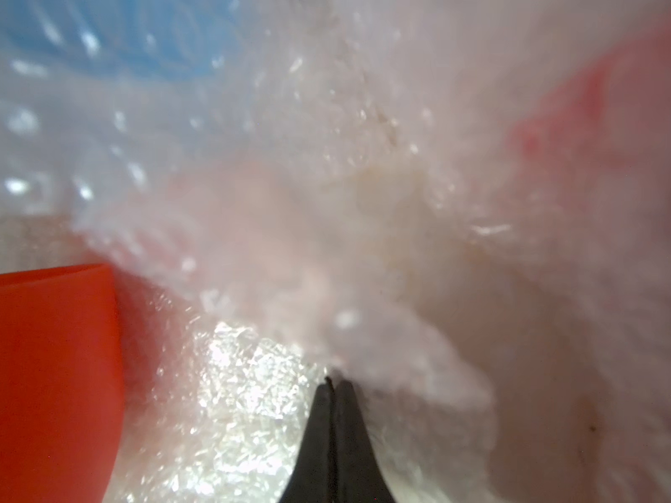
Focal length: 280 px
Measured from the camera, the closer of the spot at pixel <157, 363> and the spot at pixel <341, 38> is the spot at pixel <341, 38>.
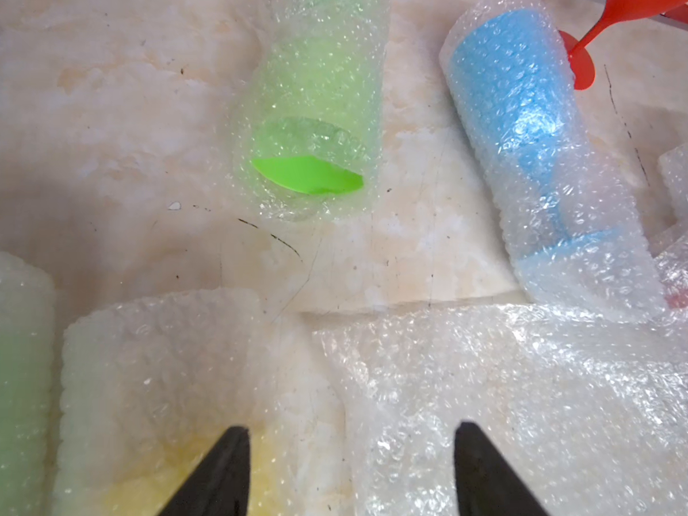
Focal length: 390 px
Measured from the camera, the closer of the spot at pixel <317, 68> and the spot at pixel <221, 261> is the spot at pixel <317, 68>.
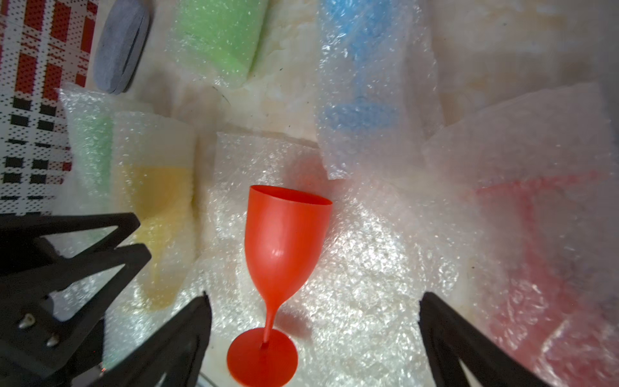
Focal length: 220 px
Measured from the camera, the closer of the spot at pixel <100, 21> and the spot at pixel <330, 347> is the spot at pixel <330, 347>.
